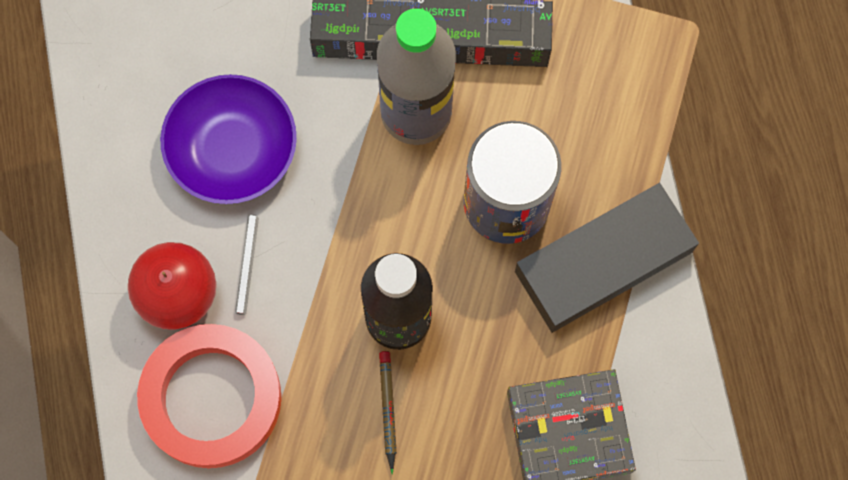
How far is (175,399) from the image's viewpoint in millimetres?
1238

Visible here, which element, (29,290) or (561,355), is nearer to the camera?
(561,355)

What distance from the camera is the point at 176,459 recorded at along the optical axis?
1219mm

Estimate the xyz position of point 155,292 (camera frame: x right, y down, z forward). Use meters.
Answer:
(-0.213, 0.042, 1.196)

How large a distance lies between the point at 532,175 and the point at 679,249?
0.153m

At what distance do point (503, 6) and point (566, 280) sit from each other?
0.799 ft

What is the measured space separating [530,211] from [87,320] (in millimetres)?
383

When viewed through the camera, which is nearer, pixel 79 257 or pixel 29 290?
pixel 79 257

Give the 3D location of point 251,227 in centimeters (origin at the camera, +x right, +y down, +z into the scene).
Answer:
(-14.5, -1.1, 126.8)

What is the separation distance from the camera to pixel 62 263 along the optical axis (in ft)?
7.327

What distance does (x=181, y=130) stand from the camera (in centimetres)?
128.6

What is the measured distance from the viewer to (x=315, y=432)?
1.231m

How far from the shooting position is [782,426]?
85.67 inches

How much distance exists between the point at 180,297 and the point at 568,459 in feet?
1.099

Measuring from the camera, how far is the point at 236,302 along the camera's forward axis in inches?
49.38

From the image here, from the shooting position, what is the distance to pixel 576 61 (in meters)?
1.315

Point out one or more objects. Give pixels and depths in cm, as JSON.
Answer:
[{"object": "box", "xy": [463, 20], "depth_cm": 128.1}, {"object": "pen", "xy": [388, 408], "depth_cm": 122.6}]
